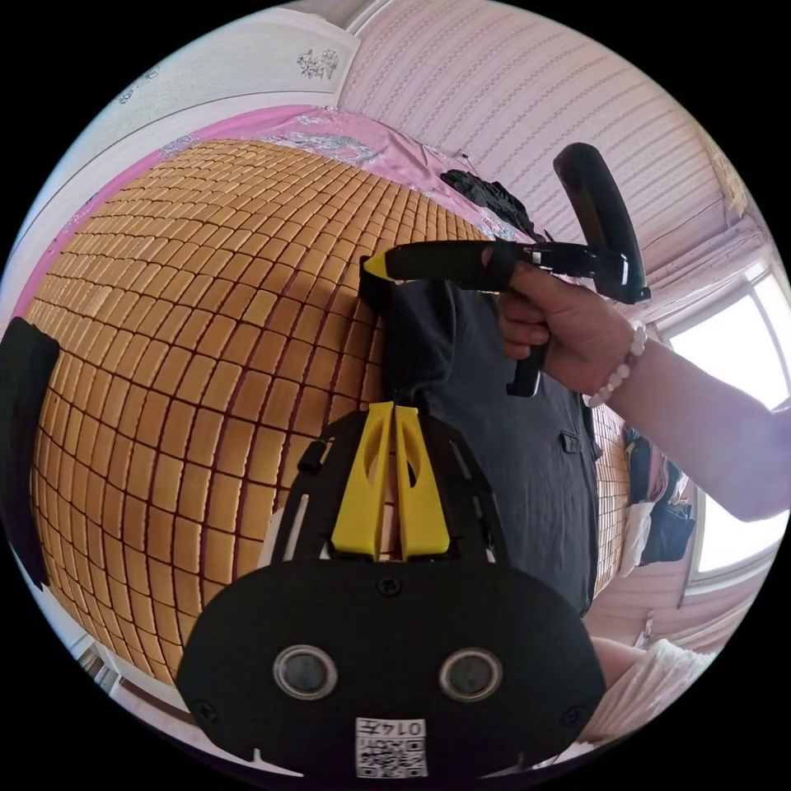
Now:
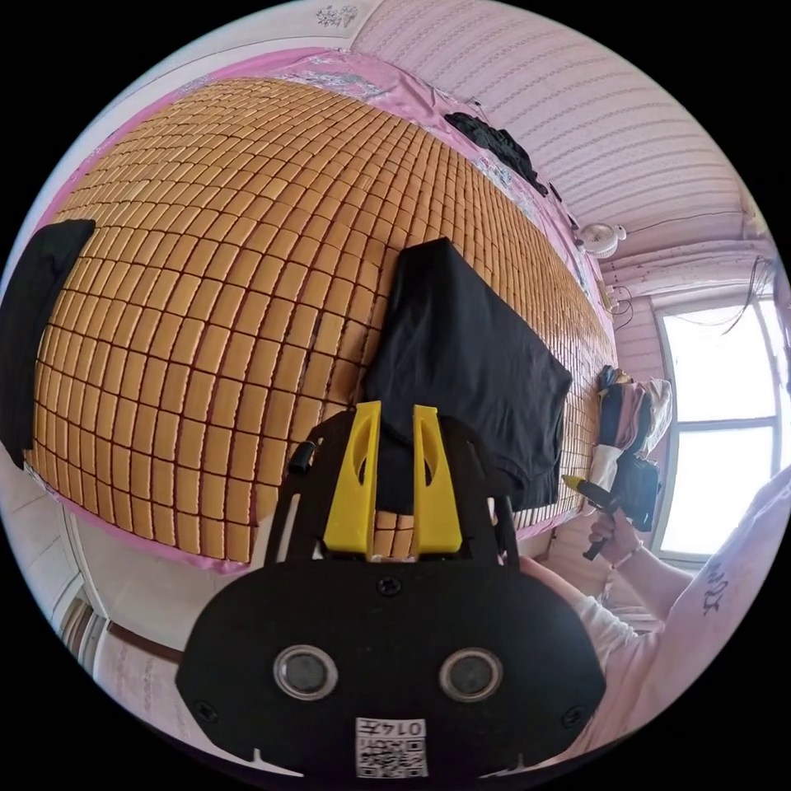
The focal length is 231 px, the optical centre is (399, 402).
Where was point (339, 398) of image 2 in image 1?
hidden
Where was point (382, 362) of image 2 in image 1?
hidden
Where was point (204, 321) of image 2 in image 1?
[201, 522]
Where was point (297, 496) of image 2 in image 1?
on the gripper
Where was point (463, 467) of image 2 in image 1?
on the gripper
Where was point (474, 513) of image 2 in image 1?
on the gripper
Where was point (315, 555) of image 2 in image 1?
on the gripper
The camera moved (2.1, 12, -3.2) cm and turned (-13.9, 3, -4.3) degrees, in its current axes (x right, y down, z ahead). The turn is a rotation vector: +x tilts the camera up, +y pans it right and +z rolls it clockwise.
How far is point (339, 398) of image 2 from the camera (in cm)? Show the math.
Same point in image 1: hidden, so can't triangulate
Depth by eye ≈ 21.8 cm
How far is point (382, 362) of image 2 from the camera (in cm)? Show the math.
Same point in image 1: hidden, so can't triangulate
Depth by eye ≈ 23.8 cm
